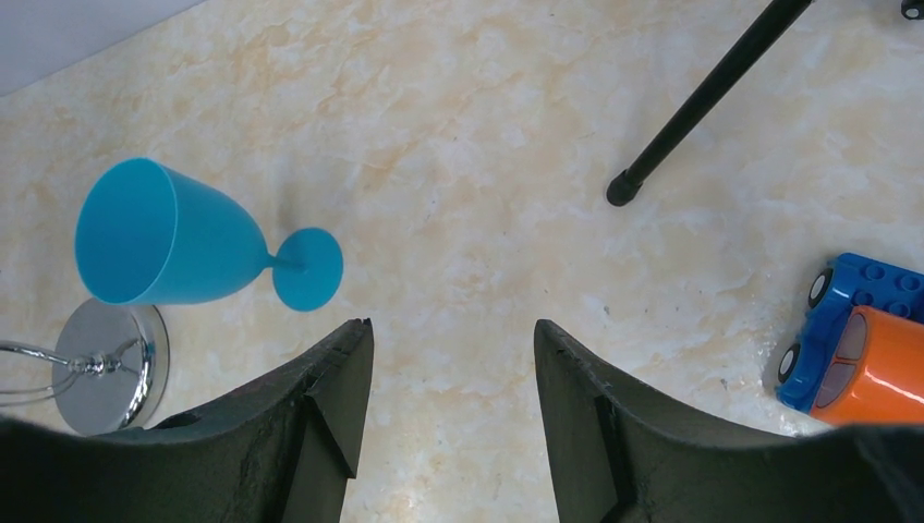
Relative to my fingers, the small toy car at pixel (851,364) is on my right.
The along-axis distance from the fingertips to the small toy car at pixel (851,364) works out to 2.6cm.
